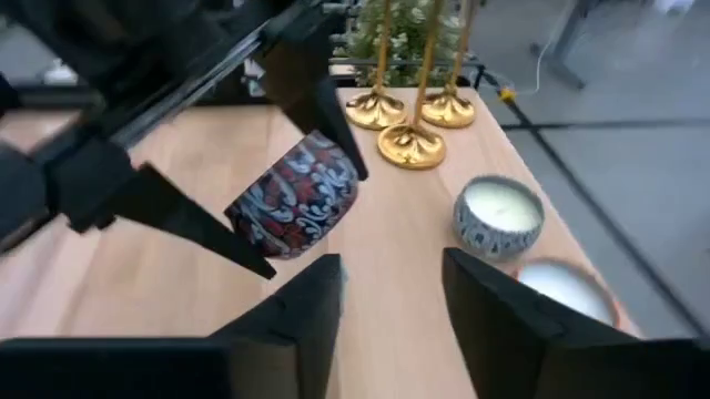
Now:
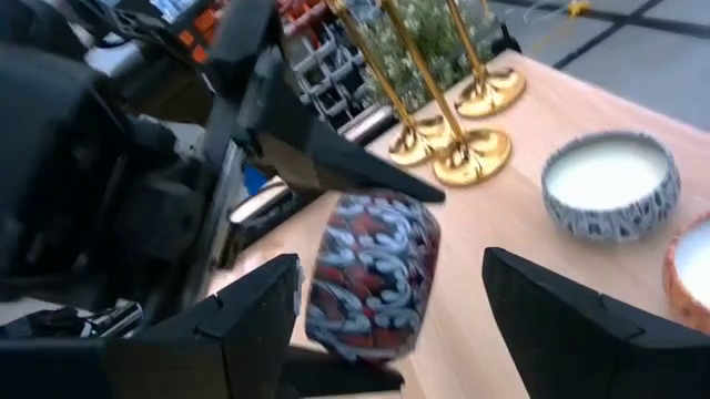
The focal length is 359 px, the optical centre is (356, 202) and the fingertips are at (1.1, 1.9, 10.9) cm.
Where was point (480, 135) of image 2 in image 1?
[427, 135]
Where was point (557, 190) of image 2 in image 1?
[470, 200]
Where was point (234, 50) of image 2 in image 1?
out of view
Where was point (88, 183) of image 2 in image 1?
out of view
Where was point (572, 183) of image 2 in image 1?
[481, 201]
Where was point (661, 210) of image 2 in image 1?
[522, 246]
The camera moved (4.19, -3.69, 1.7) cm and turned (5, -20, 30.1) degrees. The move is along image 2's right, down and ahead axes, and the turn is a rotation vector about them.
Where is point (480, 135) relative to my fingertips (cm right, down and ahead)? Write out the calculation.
Match in image 1: (427, 135)
Lens distortion: small
Without the rotation = (427, 135) rotated by (-5, 20, -30.1) degrees = (521, 96)
Parallax in x = 521 - 480 = 41 px
Pixels from centre = 521 - 356 = 165 px
Depth = (focal length × move right - pixels from centre × move ahead) / parallax = (359 × 4.19 - 165 × 1.7) / 41 = (1504.21 - 280.5) / 41 = 1223.71 / 41 = 29.8 cm
Right of the camera = (x - centre x) × depth / focal length = (480 - 356) × 29.8 / 359 = 10.3 cm
Down from the camera = (y - centre y) × depth / focal length = (135 - 202) × 29.8 / 359 = -5.6 cm
Offset = (right, down, depth) - fingertips = (10.3, -5.6, 29.8) - (1.1, 1.9, 10.9) = (9.2, -7.5, 18.9) cm
Would the fingertips close on that exact spot? no
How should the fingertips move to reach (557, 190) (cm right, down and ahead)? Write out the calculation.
Match in image 1: (470, 200)
Lens distortion: small
Without the rotation = (470, 200) rotated by (-5, 20, -30.1) degrees = (613, 128)
Parallax in y = 128 - 190 = -62 px
Pixels from centre = 128 - 202 = -74 px
Depth = (focal length × move down - pixels from centre × move ahead) / parallax = (359 × (-3.69) - (-74) × 1.7) / (-62) = (-1324.71 - (-125.8)) / (-62) = -1198.91 / (-62) = 19.3 cm
Right of the camera = (x - centre x) × depth / focal length = (557 - 356) × 19.3 / 359 = 10.8 cm
Down from the camera = (y - centre y) × depth / focal length = (190 - 202) × 19.3 / 359 = -0.6 cm
Offset = (right, down, depth) - fingertips = (10.8, -0.6, 19.3) - (1.1, 1.9, 10.9) = (9.7, -2.5, 8.4) cm
Would the fingertips close on that exact spot? no
